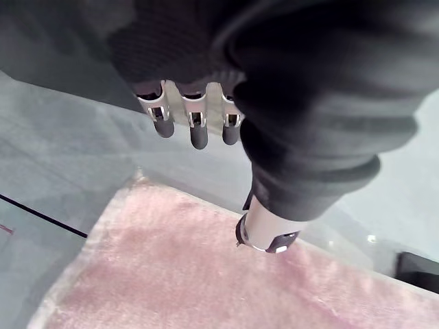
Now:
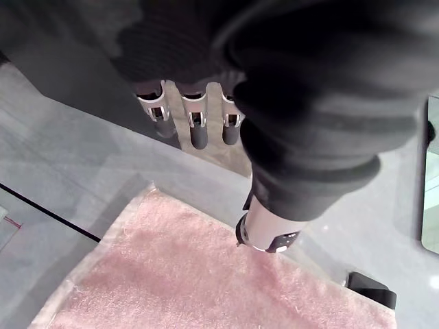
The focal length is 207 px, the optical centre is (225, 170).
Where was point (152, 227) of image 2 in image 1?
[145, 224]
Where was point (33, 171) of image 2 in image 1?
[15, 168]
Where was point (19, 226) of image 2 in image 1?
[10, 231]
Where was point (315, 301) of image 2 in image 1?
[358, 303]
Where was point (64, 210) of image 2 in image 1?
[53, 209]
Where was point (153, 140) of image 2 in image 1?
[141, 116]
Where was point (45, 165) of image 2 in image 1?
[27, 160]
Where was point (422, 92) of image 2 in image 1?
on the gripper
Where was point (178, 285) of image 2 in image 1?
[181, 294]
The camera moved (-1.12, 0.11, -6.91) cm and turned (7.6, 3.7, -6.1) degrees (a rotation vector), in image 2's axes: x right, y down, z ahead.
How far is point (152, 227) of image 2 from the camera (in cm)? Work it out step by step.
Match in image 1: (145, 224)
Lens distortion: small
With the camera's turn undone = (145, 224) rotated by (-7.6, -3.7, 6.1) degrees = (118, 246)
Parallax in x = 118 - 152 = -34 px
Pixels from centre = 118 - 225 = -107 px
Depth = (focal length * move right - pixels from centre * move ahead) / parallax = (207 * (-1.12) - (-107) * (-6.91)) / (-34) = (-231.84 - 739.37) / (-34) = -971.21 / (-34) = 28.6 cm
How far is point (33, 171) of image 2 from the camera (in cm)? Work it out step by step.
Match in image 1: (15, 168)
Lens distortion: small
With the camera's turn undone = (15, 168) rotated by (-7.6, -3.7, 6.1) degrees = (-14, 172)
Parallax in x = -14 - 33 = -47 px
Pixels from centre = -14 - 225 = -239 px
Depth = (focal length * move right - pixels from centre * move ahead) / parallax = (207 * (-1.12) - (-239) * (-6.91)) / (-47) = (-231.84 - 1651.49) / (-47) = -1883.33 / (-47) = 40.1 cm
